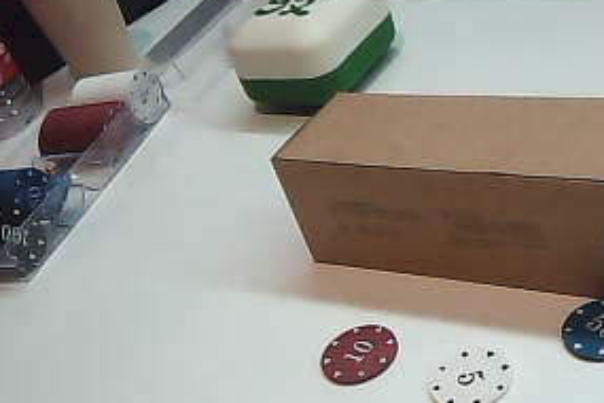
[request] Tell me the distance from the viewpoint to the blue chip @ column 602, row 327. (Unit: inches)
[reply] 16.9 in
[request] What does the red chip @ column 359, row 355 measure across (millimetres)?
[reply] 39 mm
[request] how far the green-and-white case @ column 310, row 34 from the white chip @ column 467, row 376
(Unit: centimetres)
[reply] 29.7 cm
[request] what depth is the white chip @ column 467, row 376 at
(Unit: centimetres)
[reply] 43.1 cm
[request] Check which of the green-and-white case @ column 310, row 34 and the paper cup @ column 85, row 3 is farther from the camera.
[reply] the paper cup
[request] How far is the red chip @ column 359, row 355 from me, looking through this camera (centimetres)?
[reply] 46.3 cm
